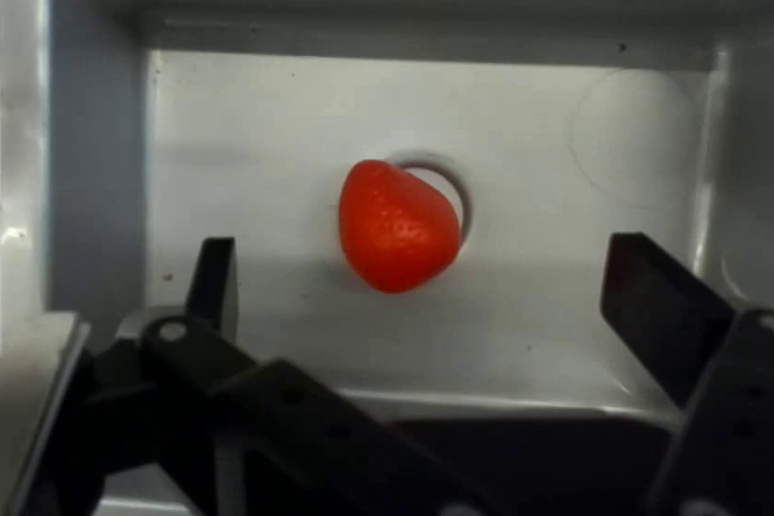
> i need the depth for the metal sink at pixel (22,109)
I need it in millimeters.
About 198 millimeters from the camera.
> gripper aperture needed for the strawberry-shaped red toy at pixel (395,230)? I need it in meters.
Something like 0.045 meters.
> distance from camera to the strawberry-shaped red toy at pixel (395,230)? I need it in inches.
Estimated at 8.8 inches.
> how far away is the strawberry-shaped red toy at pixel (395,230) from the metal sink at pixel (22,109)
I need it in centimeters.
It comes to 12.0 centimeters.
